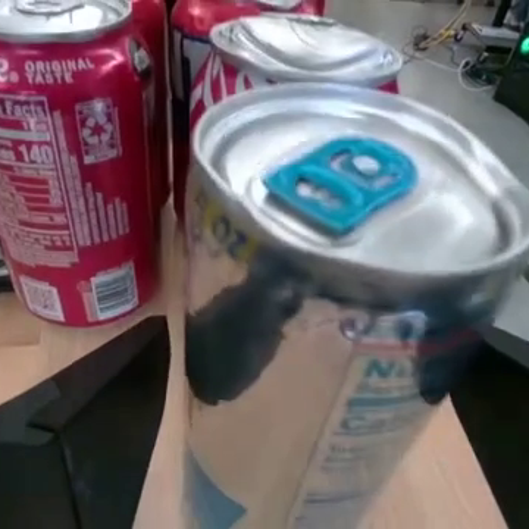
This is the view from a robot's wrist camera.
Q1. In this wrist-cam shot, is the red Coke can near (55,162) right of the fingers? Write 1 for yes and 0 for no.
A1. 0

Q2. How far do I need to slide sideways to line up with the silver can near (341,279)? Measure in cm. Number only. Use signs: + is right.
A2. 0.1

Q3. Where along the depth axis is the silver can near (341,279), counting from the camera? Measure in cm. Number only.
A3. 6.9

